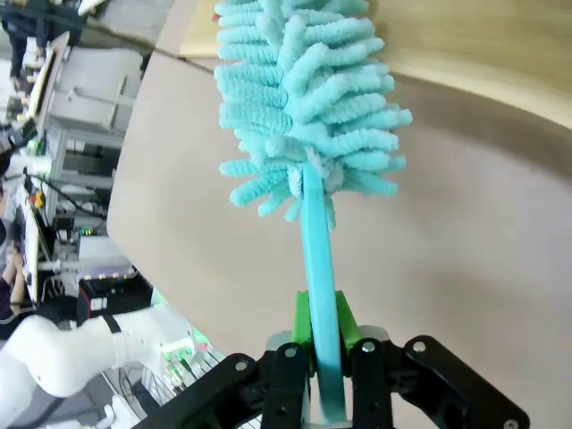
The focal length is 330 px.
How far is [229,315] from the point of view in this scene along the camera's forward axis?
1.473 feet

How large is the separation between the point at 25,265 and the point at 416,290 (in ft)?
7.474

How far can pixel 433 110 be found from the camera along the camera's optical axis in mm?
286

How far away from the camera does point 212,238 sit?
0.470 m

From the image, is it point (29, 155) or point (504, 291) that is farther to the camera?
point (29, 155)

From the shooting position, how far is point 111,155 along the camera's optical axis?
2053mm

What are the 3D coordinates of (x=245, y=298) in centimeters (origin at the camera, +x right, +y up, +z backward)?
(-4.6, -10.2, -43.0)

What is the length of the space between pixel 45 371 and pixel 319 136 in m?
0.551

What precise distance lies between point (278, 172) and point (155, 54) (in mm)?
629

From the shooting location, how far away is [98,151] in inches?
84.90

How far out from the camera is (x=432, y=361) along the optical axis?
0.092m

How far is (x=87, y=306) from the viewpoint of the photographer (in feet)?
5.345

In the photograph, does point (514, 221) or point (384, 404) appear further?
point (514, 221)

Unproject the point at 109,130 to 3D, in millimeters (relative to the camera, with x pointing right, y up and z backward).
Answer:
(-1423, 779, -2404)

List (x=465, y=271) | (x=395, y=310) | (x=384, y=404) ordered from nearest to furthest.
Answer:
(x=384, y=404), (x=465, y=271), (x=395, y=310)

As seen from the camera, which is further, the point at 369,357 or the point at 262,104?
the point at 262,104

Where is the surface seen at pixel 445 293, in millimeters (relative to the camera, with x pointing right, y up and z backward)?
(160, -68, -279)

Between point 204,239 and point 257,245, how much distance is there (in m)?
0.107

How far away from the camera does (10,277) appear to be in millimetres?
1764

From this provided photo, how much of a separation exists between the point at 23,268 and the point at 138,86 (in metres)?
1.597

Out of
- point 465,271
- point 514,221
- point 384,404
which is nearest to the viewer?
point 384,404

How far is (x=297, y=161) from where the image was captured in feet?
0.421

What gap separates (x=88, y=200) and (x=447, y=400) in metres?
2.221
